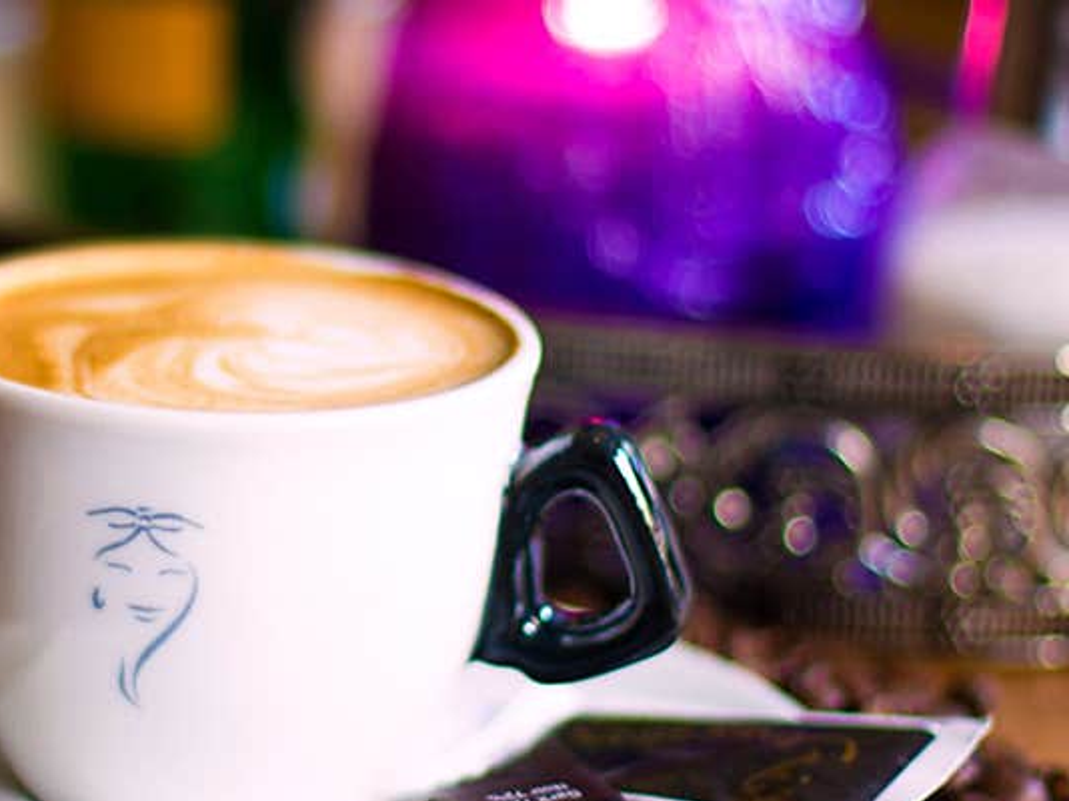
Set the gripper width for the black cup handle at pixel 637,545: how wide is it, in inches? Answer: Just about 1.1 inches.
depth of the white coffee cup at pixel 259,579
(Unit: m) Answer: Looks like 0.452 metres.
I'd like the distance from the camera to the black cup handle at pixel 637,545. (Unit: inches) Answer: Roughly 18.6 inches from the viewpoint.
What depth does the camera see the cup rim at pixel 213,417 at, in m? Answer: It's 0.443 metres away.
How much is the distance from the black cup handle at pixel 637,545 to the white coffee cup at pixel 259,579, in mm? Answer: About 58 millimetres.
